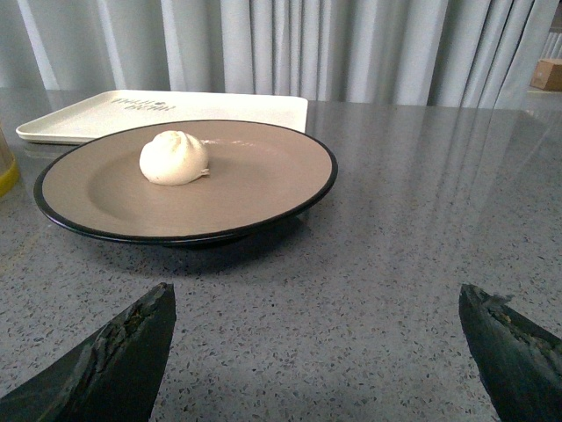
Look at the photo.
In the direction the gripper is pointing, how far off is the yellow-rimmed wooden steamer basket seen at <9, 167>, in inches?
9.7
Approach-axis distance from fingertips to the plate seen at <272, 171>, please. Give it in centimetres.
22.4
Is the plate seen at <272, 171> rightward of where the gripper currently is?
nope
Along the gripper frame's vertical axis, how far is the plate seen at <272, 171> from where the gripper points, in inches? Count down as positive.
2.3
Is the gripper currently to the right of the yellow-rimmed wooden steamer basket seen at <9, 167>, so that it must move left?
yep
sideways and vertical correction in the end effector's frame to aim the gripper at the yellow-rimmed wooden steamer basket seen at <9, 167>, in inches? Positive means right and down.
(-11.1, 2.5)
